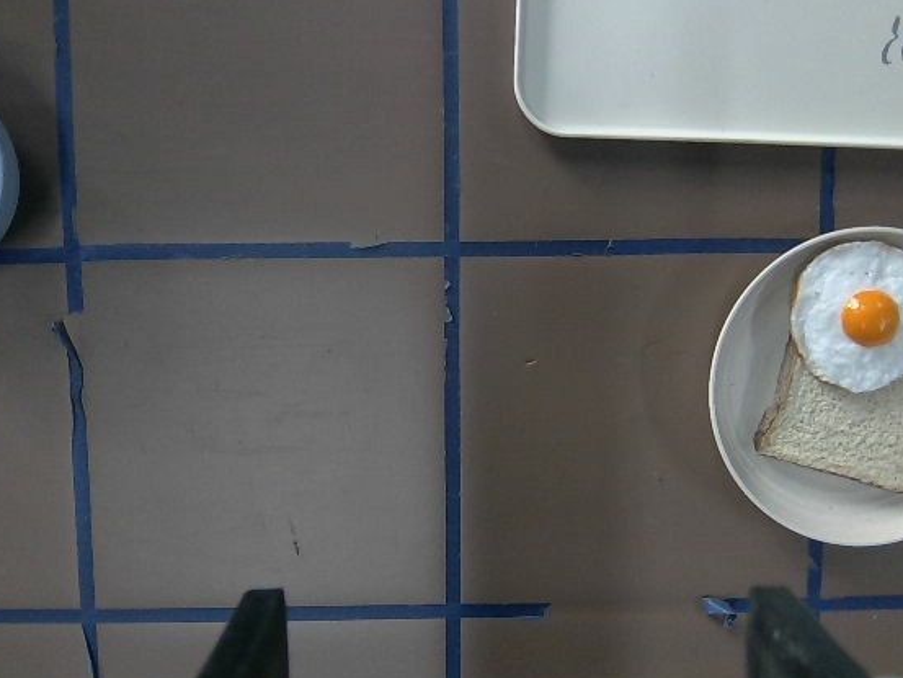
Horizontal direction the bread must be moved in the image to align with the gripper: left.
the location of the bread located at 874,438 relative to the plate located at 823,505, in camera left/right, up/down, forward/back: 0.027 m right, 0.044 m up and 0.009 m back
